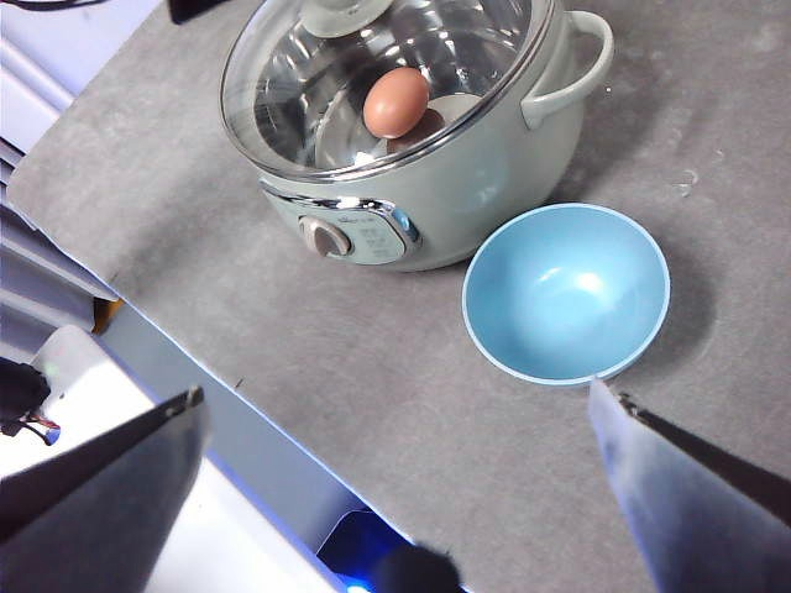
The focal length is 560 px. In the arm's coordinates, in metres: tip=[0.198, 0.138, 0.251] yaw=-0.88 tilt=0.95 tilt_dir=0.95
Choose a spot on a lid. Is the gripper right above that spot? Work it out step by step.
Lid: pixel (298, 98)
Going straight down, the gripper lands at: (536, 540)
Offset right in the image ≈ -0.144 m
Offset up in the image ≈ 0.324 m
Image right, in the arm's axes = (cos(yaw), sin(yaw)) = (cos(-0.88), sin(-0.88)) = (0.637, -0.771)
Image up, in the arm's axes = (-sin(yaw), cos(yaw)) = (0.771, 0.637)
Move = offset right · image right + offset up · image up = -0.144 · (0.637, -0.771) + 0.324 · (0.771, 0.637) = (0.158, 0.317) m
Target = tip + move = (0.198, 0.138) + (0.158, 0.317) = (0.356, 0.455) m
Length of the move = √(0.158² + 0.317²) = 0.354 m
Lined up (within 0.02 m)? 0.354 ≥ 0.02, so no
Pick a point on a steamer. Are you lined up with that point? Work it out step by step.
Steamer: pixel (431, 198)
Going straight down, the gripper lands at: (536, 540)
Offset right in the image ≈ -0.030 m
Offset up in the image ≈ 0.183 m
Image right, in the arm's axes = (cos(yaw), sin(yaw)) = (cos(-0.88), sin(-0.88)) = (0.637, -0.771)
Image up, in the arm's axes = (-sin(yaw), cos(yaw)) = (0.771, 0.637)
Move = offset right · image right + offset up · image up = -0.030 · (0.637, -0.771) + 0.183 · (0.771, 0.637) = (0.122, 0.140) m
Target = tip + move = (0.198, 0.138) + (0.122, 0.140) = (0.320, 0.278) m
Length of the move = √(0.122² + 0.140²) = 0.186 m
Lined up (within 0.02 m)? 0.186 ≥ 0.02, so no
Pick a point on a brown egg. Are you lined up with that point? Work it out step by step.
Brown egg: pixel (396, 100)
Going straight down, the gripper lands at: (536, 540)
Offset right in the image ≈ -0.060 m
Offset up in the image ≈ 0.295 m
Image right, in the arm's axes = (cos(yaw), sin(yaw)) = (cos(-0.88), sin(-0.88)) = (0.637, -0.771)
Image up, in the arm's axes = (-sin(yaw), cos(yaw)) = (0.771, 0.637)
Move = offset right · image right + offset up · image up = -0.060 · (0.637, -0.771) + 0.295 · (0.771, 0.637) = (0.189, 0.234) m
Target = tip + move = (0.198, 0.138) + (0.189, 0.234) = (0.387, 0.372) m
Length of the move = √(0.189² + 0.234²) = 0.301 m
Lined up (within 0.02 m)? 0.301 ≥ 0.02, so no
